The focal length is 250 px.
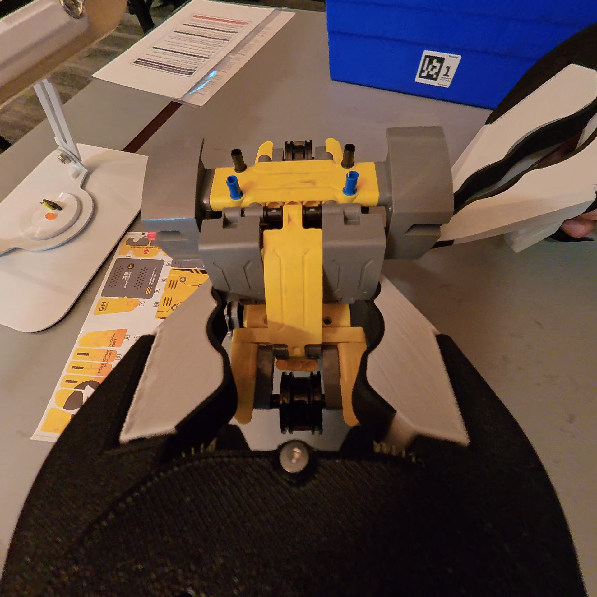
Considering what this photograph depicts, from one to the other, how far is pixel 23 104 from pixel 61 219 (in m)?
2.568

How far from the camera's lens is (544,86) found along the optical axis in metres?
0.123

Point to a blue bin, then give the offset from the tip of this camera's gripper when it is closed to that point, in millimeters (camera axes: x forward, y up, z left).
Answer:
(387, 42), offset (131, 276, -101)

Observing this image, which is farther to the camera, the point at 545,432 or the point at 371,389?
the point at 545,432

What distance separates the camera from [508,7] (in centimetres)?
22.6

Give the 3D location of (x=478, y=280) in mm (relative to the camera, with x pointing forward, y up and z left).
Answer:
(214, 15, -154)

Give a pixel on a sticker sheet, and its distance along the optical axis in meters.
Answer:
(106,323), 0.222 meters

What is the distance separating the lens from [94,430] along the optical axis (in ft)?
0.197

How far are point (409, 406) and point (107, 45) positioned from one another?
127.72 inches

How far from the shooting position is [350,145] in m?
0.109

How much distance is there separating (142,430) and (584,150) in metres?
0.192

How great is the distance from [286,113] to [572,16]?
0.274 m

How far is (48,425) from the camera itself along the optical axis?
190mm

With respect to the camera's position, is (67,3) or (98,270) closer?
(67,3)

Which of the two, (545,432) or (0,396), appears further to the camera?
(0,396)

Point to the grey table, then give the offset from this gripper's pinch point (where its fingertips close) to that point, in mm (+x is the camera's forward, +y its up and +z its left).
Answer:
(484, 323), offset (47, -34, -148)

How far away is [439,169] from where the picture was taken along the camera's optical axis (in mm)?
101

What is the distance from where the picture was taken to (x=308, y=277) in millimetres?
102

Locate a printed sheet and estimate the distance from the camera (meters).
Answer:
(200, 48), 0.407 meters

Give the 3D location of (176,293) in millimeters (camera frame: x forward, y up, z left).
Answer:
(230, 5, 112)

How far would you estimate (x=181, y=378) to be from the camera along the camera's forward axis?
7.3 centimetres
